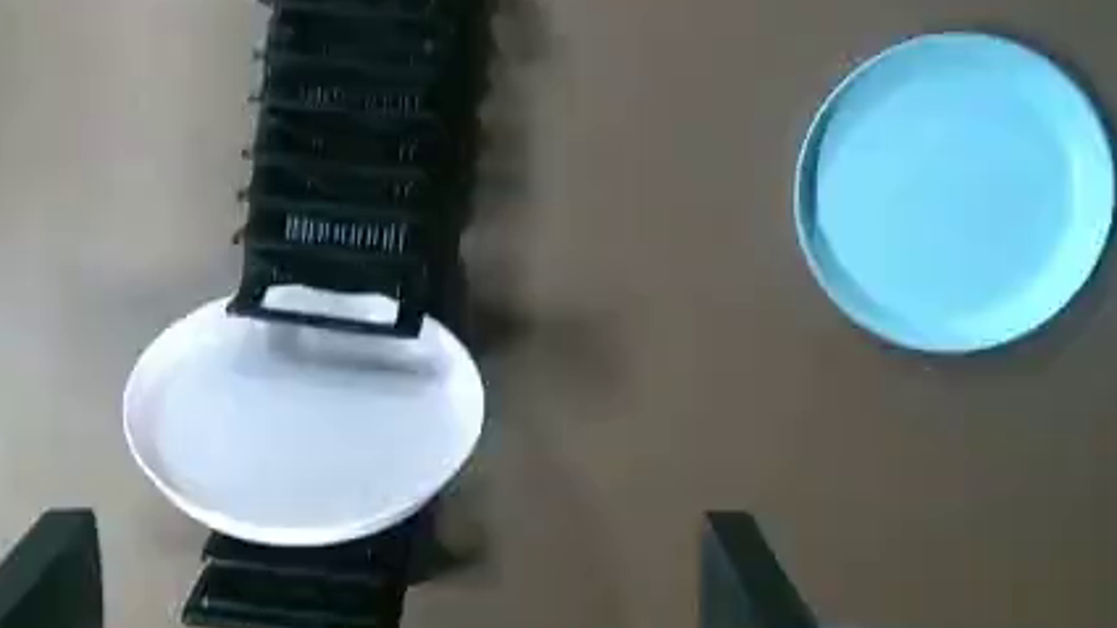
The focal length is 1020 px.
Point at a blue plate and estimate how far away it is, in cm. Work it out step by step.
Pixel: (952, 193)
Edges: (797, 191), (1115, 191)
Apparent size = 1115 − 797 = 318 px
True size ≈ 18.2 cm
Depth = focal length × true size / apparent size = 1020 × 18.2 / 318 = 58.4 cm
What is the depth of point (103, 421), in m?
0.626
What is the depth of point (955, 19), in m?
0.599
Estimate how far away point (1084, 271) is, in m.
0.586
